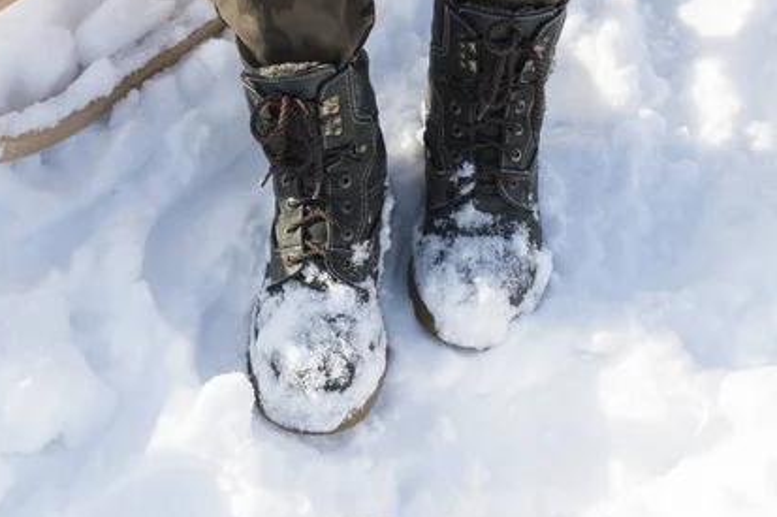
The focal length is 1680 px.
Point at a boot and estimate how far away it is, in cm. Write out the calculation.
Location: (318, 247)
Endpoints: (318, 66), (318, 431)
Apparent size = 431 - 66 = 365 px
Physical size ~ 28.3 cm
Distance = focal length * physical size / apparent size = 1680 * 28.3 / 365 = 130.3 cm
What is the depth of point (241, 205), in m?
1.44
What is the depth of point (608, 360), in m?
1.32
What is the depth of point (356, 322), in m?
1.31
